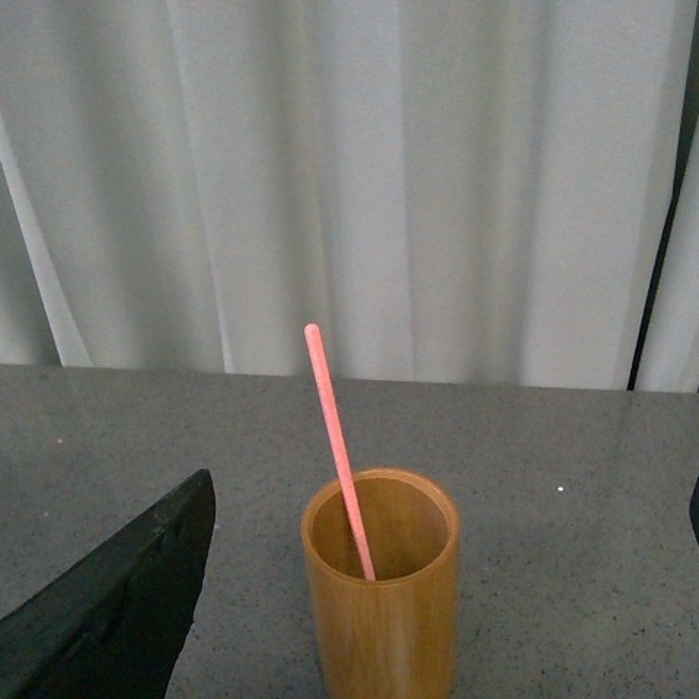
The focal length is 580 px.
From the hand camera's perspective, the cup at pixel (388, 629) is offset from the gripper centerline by 0.18 m down.
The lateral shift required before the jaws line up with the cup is 0.01 m to the left.
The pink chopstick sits 0.21 m from the gripper's fingertips.
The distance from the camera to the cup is 0.27 m.
